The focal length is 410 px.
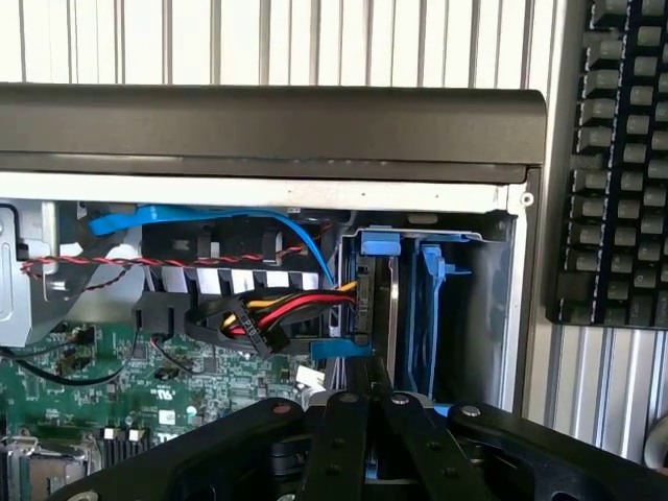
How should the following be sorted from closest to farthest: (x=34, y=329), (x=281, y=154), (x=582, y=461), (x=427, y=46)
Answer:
(x=582, y=461)
(x=281, y=154)
(x=34, y=329)
(x=427, y=46)

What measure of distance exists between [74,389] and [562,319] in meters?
0.394

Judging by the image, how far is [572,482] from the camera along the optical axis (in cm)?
8.0

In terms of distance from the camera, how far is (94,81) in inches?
13.26

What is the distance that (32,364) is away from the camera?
33.7 cm

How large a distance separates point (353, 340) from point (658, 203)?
0.251 meters

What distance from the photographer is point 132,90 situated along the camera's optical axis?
0.164 m

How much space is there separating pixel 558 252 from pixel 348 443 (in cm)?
28.5

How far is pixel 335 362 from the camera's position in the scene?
0.253 meters

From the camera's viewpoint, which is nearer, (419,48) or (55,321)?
(55,321)

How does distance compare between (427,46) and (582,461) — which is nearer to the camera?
(582,461)

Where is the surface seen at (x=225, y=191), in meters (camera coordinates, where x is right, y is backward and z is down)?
(-0.042, -0.162, -0.025)

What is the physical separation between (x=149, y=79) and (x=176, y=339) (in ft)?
0.700

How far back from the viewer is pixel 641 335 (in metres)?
0.327

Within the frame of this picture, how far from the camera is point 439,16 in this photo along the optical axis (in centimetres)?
31.6

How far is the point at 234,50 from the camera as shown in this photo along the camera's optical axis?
0.328 meters

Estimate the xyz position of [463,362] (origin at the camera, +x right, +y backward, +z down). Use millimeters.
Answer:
(70, -220, 58)

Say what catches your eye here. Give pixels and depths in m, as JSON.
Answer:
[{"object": "keyboard", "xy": [626, 157], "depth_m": 0.280}, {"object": "disk", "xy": [378, 304], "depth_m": 0.183}]
